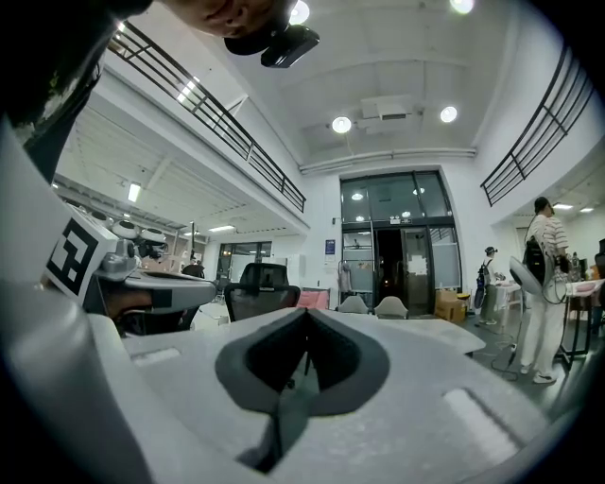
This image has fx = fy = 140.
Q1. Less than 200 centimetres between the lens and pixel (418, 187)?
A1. No

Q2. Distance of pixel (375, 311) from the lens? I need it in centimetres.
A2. 190.5

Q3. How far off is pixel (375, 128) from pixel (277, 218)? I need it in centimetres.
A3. 396.2

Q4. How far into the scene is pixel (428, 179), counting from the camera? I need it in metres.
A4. 3.849

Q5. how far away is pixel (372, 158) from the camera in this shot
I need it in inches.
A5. 163.6

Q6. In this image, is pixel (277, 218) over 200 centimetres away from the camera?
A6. Yes

